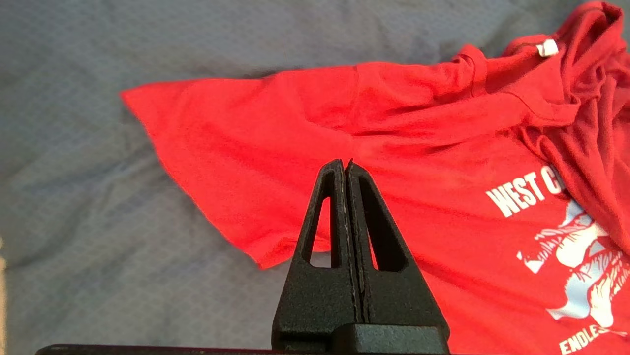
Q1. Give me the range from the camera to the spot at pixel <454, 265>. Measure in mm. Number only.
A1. 254

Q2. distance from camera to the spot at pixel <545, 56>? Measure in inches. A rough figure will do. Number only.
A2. 11

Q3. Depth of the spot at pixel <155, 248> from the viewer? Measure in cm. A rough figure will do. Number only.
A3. 21

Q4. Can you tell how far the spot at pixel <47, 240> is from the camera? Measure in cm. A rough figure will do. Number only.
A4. 20

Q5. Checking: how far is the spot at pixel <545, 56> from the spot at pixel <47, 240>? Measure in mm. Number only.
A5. 414

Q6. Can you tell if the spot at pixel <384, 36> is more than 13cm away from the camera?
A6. yes

